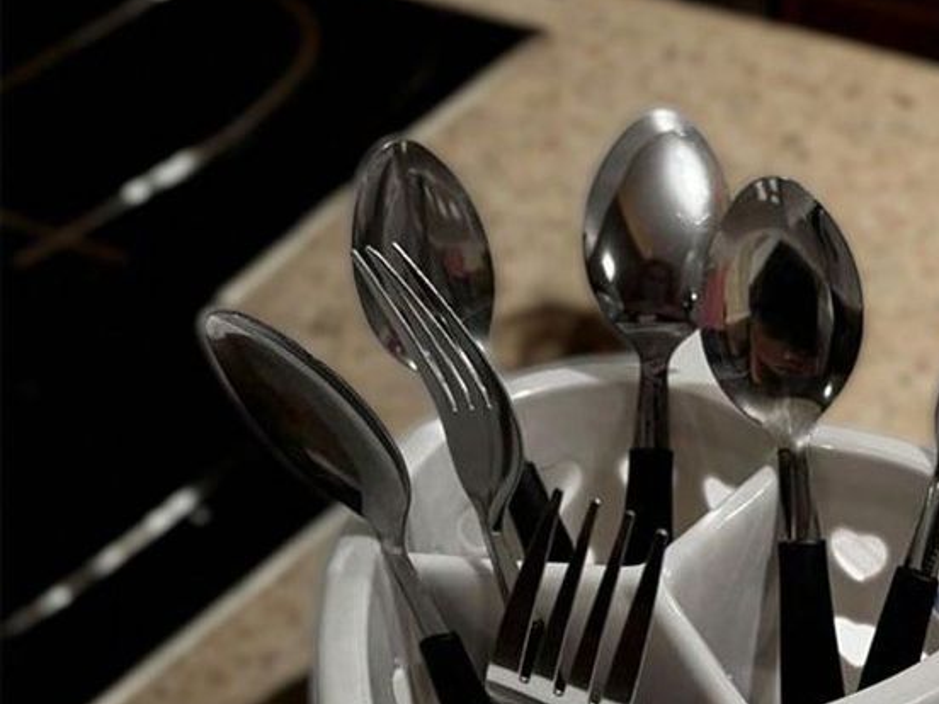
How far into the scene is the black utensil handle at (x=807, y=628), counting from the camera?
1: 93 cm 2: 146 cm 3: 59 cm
3
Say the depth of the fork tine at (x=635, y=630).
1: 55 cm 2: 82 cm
1
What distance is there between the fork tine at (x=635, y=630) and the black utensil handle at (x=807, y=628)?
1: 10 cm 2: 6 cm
2
